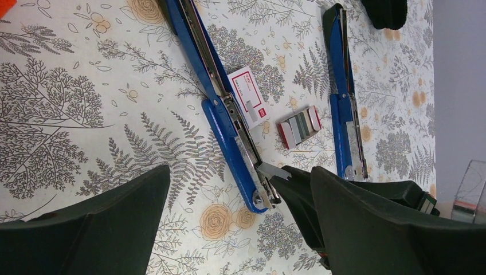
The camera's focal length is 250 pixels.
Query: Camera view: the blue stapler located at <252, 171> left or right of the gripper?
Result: For the blue stapler located at <252, 171>, it's right.
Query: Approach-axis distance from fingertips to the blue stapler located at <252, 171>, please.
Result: 0.068m.
